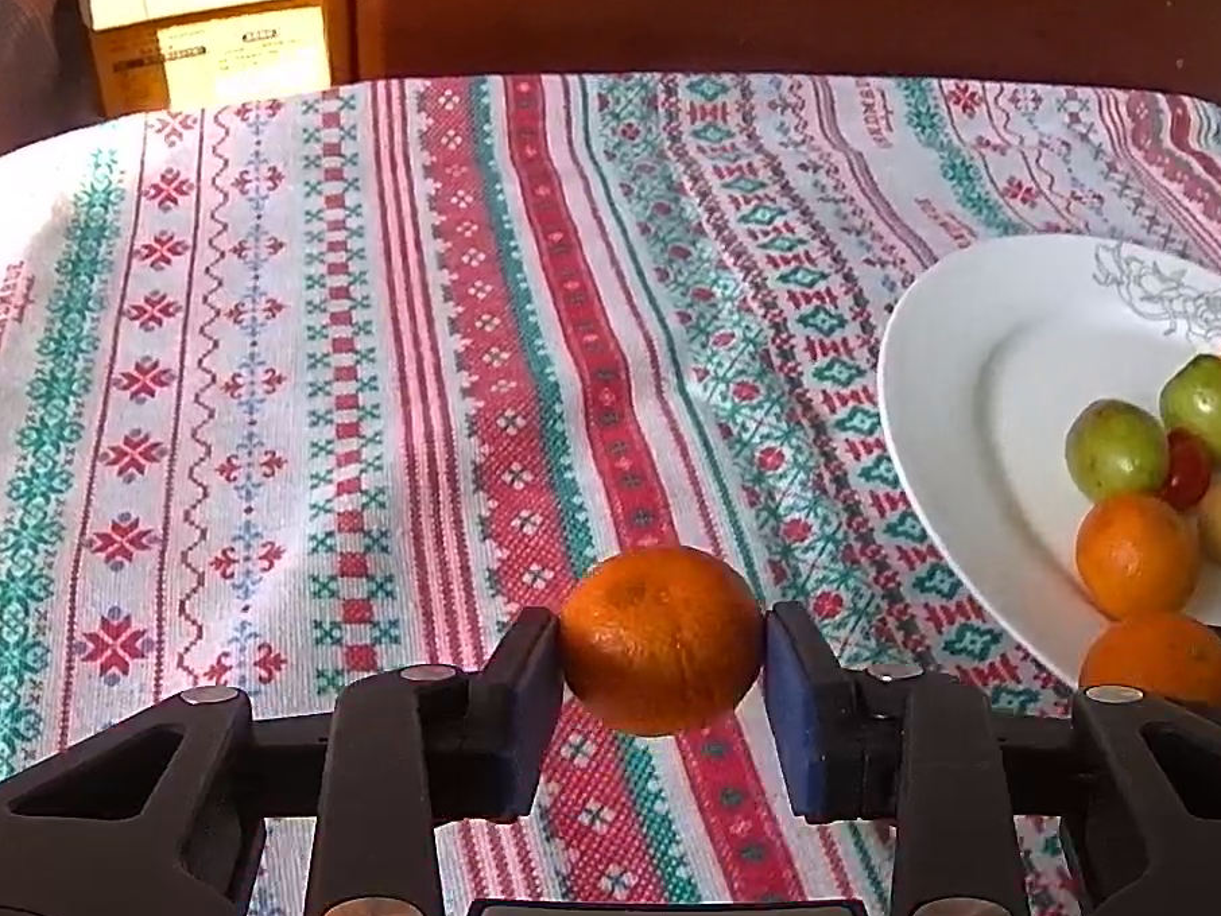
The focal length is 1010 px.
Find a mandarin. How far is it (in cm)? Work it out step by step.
Location: (663, 640)
Opposite edges: (656, 545), (668, 736)
Size in pixels = sqrt((668 - 656)**2 + (736 - 545)**2) = 191 px
True size ~ 2.8 cm
Depth = focal length * true size / size in pixels = 1010 * 2.8 / 191 = 14.8 cm
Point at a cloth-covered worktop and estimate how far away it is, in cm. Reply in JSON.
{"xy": [266, 334], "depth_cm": 27.0}
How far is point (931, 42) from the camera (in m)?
0.41
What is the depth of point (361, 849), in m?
0.07
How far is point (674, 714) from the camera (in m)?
0.14
